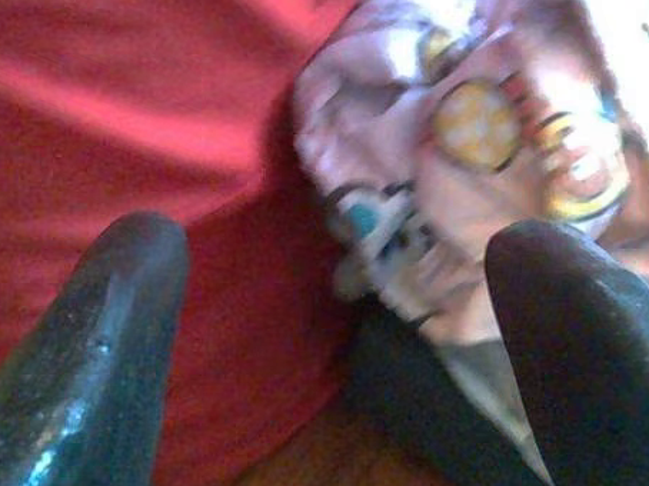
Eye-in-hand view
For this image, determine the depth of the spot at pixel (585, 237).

Maybe 3.5 in.

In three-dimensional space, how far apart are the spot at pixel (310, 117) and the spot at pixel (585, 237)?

That's roughly 14.4 in.

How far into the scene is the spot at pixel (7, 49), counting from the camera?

About 7.6 in from the camera.

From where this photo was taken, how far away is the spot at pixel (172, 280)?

Roughly 3.4 in from the viewpoint.

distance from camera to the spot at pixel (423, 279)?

Its depth is about 17.6 in.

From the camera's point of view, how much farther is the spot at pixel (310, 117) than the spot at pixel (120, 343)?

14.7 in farther.

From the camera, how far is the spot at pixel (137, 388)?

Roughly 2.8 in.

